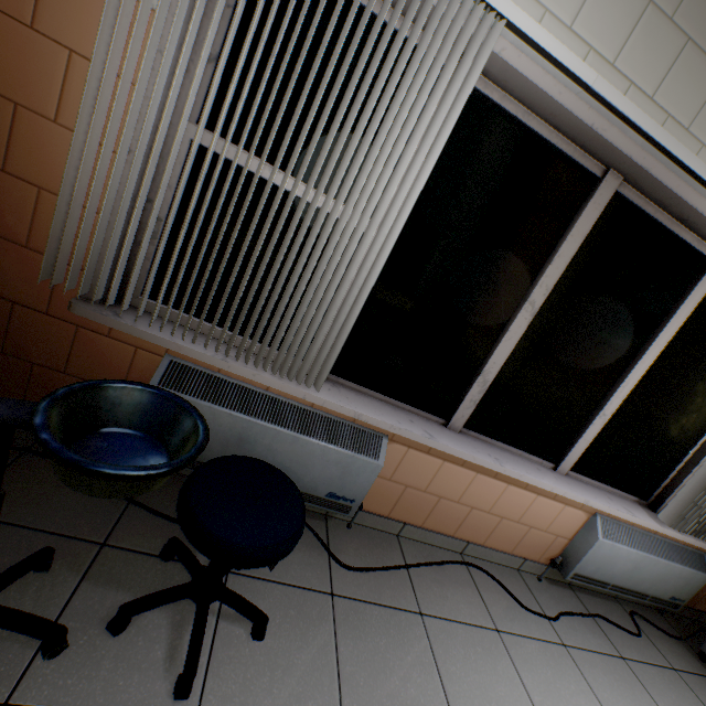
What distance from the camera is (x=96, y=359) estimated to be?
1637 mm

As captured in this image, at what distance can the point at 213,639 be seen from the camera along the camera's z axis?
4.20 feet

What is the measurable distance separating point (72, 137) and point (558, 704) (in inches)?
128

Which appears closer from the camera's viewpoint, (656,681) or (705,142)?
(705,142)

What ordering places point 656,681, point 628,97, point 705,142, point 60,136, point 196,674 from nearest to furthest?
point 196,674
point 60,136
point 628,97
point 705,142
point 656,681

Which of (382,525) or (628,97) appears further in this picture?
(382,525)

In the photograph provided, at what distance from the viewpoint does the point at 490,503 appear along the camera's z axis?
228 cm

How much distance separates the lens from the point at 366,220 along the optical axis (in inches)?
57.3

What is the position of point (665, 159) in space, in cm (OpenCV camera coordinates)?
(142, -88, 160)

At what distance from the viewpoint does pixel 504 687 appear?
5.39 feet

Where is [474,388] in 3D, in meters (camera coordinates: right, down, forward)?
(0.73, 0.22, 2.12)

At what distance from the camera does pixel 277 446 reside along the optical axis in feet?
5.77

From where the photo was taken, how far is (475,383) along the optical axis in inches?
83.2

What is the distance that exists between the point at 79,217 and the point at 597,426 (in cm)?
307

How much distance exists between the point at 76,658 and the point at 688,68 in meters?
3.21

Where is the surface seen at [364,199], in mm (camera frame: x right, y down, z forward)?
(47, -624, 1432)

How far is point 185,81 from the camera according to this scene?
4.60ft

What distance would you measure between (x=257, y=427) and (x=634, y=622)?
3091 mm

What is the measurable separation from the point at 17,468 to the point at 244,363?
103 centimetres

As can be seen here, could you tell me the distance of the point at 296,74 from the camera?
1.26 m

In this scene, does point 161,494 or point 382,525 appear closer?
point 161,494

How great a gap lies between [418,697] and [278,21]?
2808mm

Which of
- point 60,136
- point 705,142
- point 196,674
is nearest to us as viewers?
point 196,674
